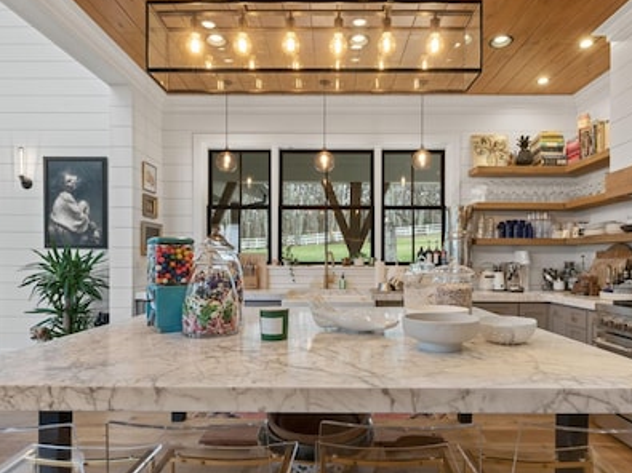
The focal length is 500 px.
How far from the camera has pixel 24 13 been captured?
3.51m

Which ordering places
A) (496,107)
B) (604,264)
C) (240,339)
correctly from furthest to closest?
(496,107), (604,264), (240,339)

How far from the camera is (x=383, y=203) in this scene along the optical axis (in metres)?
5.55

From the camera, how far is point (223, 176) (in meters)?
5.67

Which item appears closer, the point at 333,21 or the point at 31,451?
the point at 31,451

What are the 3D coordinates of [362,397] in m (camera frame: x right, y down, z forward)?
(0.11, 0.38, 1.16)

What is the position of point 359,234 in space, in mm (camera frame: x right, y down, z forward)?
(484, -19, 5545)

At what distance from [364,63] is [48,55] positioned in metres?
3.98

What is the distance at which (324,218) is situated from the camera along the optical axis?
18.3 feet

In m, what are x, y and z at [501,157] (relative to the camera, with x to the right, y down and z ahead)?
(1.98, -0.84, 5.34)

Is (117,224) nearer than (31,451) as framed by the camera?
No

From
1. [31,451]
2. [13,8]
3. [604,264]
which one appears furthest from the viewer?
[604,264]

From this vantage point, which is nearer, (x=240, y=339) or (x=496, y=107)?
(x=240, y=339)

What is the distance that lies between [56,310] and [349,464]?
4.14 m

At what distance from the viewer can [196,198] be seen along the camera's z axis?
5595 mm

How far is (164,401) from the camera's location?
1175mm

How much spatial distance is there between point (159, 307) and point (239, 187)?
3.73 meters

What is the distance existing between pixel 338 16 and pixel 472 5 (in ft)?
2.20

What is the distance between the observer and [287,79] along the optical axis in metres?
3.02

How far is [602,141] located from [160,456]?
4.58m

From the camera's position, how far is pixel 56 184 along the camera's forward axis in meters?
5.23

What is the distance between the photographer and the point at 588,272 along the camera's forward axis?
15.8 feet

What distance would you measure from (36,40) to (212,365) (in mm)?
5215
